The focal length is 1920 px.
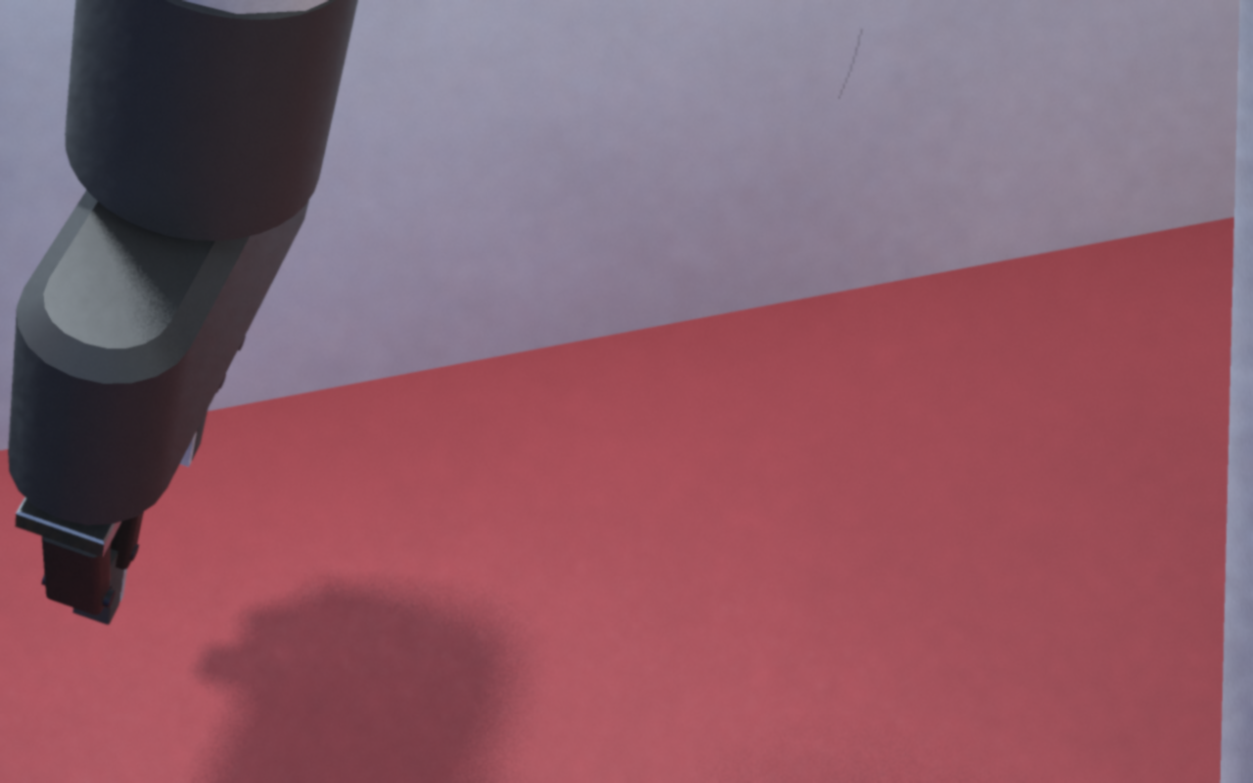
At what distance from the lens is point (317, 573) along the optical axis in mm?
624

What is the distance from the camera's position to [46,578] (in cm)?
45.9

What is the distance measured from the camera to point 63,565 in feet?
1.47

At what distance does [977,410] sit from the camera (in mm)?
670

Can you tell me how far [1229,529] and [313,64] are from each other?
212 mm

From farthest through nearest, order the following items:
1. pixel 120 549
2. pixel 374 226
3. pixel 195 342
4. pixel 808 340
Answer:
pixel 808 340, pixel 374 226, pixel 120 549, pixel 195 342

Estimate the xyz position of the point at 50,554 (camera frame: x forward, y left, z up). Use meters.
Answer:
(0.445, 0.133, -0.038)

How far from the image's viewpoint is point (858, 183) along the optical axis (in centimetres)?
68.5

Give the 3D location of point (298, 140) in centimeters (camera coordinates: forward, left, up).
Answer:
(39.5, 6.7, 5.2)

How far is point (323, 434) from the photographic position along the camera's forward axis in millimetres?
671

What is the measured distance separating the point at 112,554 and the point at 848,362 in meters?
0.30

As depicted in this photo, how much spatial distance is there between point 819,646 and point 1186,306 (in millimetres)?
213

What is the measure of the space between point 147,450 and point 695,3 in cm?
28.0

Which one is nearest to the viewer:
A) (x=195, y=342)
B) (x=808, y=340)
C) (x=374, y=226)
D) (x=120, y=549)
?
(x=195, y=342)

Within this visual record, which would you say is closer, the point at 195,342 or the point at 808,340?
the point at 195,342

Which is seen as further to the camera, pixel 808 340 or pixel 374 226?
pixel 808 340

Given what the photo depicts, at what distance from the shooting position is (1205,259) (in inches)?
28.54

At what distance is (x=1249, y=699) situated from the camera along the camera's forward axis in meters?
0.25

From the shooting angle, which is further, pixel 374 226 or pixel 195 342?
pixel 374 226

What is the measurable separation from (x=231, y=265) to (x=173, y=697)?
221 mm

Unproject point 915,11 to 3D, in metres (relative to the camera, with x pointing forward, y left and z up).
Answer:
(0.641, -0.096, 0.127)

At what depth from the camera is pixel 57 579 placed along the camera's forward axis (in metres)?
0.46

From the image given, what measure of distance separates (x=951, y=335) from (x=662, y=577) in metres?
0.16
